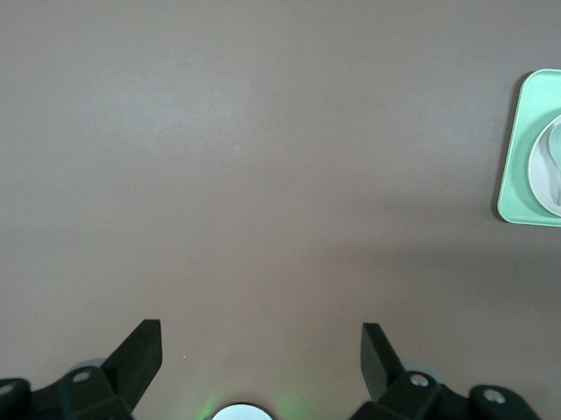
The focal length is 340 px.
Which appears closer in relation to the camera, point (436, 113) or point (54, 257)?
point (436, 113)

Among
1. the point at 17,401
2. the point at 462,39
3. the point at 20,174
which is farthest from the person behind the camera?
the point at 20,174

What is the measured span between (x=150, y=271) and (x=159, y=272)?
0.019 metres

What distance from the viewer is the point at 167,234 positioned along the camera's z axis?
2.106 feet

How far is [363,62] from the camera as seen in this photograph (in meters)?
0.583

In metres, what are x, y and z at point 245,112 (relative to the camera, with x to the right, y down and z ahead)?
(-0.066, -0.180, 0.601)

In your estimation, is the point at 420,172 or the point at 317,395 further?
the point at 317,395

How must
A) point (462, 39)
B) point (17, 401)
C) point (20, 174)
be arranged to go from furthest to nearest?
point (20, 174), point (462, 39), point (17, 401)

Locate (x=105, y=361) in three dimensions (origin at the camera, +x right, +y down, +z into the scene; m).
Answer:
(-0.062, 0.052, 0.117)

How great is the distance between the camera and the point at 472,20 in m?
0.568

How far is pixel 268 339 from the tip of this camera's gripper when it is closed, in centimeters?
54.5

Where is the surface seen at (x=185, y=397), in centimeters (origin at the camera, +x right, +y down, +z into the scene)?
(-20.4, 38.3, 70.1)

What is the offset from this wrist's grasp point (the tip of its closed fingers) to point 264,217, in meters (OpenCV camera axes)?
(-0.025, -0.055, 0.468)

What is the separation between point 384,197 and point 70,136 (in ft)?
1.915

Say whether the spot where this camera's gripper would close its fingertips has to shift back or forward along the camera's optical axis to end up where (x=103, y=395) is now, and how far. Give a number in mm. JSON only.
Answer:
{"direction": "back", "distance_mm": 71}

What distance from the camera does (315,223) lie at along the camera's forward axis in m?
0.633

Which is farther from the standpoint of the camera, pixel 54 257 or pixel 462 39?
pixel 54 257

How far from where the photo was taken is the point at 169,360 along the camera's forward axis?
687mm

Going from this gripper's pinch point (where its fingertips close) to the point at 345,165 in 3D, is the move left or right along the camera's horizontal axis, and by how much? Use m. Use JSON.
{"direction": "right", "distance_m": 0.123}

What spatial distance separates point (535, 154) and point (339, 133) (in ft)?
1.118

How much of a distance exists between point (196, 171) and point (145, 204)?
4.63 inches

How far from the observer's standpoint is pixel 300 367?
683mm

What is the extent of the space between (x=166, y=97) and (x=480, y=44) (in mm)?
551

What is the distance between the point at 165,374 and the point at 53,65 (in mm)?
622

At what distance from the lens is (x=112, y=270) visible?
25.85 inches

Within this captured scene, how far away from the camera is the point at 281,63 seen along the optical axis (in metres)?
0.586

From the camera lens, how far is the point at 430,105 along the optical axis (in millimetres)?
592
